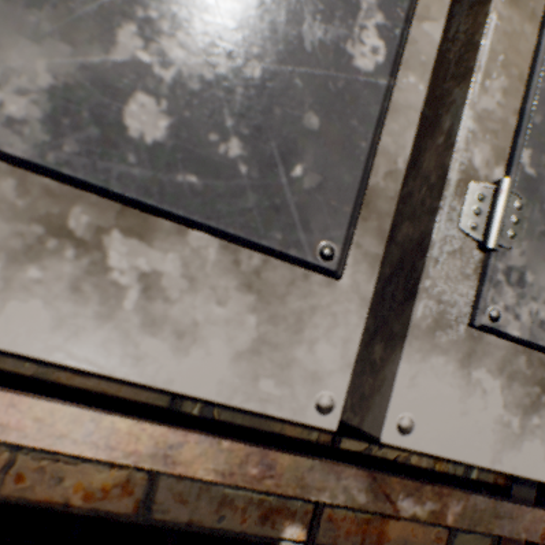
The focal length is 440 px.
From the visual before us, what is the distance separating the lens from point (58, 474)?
703mm

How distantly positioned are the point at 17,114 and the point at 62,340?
22 cm

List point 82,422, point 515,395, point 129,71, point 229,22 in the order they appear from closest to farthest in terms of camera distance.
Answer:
point 82,422, point 129,71, point 229,22, point 515,395

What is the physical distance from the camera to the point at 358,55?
56 centimetres

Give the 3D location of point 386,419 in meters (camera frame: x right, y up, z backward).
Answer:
(0.14, -0.18, -0.52)

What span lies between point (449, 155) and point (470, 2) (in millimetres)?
285

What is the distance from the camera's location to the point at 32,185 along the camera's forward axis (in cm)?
47

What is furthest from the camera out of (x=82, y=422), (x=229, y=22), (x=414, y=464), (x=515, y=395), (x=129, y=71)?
(x=414, y=464)

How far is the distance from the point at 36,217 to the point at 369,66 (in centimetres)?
41

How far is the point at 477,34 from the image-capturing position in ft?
2.12

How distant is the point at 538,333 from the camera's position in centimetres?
57

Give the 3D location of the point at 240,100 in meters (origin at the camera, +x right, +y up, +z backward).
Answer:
(-0.03, 0.18, -0.51)

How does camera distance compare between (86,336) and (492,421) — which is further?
(492,421)

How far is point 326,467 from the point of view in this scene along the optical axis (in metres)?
0.49

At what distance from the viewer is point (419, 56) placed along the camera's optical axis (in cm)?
59

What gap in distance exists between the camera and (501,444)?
55 cm

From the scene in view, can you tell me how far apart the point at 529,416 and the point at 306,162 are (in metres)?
0.46

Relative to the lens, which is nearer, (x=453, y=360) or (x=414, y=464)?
(x=453, y=360)

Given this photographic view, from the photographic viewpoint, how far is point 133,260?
1.57ft

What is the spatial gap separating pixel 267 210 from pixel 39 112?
0.24 metres

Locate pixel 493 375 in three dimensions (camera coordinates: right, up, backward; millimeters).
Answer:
(301, -141, -560)

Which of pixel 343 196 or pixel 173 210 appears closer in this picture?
pixel 173 210

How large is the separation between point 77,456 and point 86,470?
0.03 meters
